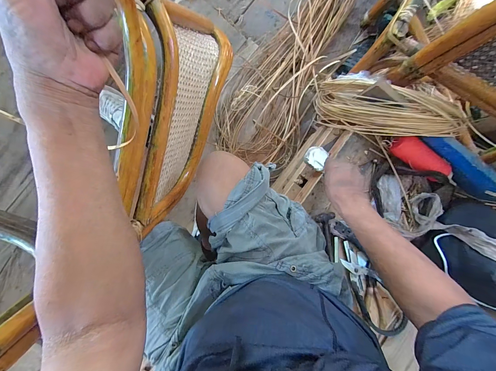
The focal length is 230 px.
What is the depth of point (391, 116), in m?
0.474
